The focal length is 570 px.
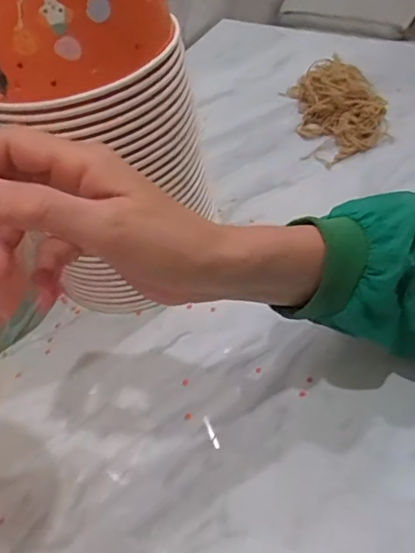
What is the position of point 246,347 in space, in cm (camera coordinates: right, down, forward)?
(3.3, 6.0, 47.8)

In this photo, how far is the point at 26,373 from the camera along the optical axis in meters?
0.501

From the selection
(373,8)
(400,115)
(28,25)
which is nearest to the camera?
(28,25)

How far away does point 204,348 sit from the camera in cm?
48.3

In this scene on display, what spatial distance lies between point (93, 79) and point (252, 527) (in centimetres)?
31.5

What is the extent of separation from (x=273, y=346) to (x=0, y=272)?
0.243 metres

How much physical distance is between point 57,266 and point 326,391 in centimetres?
23.5

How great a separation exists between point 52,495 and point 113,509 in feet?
0.162

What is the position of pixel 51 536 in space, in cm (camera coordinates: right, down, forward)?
(-10.8, 18.1, 40.6)

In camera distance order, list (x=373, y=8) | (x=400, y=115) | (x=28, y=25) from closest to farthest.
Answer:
1. (x=28, y=25)
2. (x=400, y=115)
3. (x=373, y=8)

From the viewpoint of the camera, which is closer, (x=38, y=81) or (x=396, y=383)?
(x=38, y=81)

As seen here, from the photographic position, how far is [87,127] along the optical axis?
0.390 metres

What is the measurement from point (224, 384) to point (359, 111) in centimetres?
37.2

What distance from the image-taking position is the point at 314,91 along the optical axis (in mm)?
677

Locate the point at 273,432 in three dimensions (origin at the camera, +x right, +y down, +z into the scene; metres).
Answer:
(0.050, 0.117, 0.427)

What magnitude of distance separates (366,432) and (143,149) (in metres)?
0.266

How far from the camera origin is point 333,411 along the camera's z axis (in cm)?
43.0

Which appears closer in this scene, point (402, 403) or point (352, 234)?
point (352, 234)

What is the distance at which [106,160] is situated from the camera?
0.924 ft

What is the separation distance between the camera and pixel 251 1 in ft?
3.301

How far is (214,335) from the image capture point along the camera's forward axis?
48.6 cm

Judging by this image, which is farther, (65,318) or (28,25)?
(65,318)

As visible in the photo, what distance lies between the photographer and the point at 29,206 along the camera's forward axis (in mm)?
259
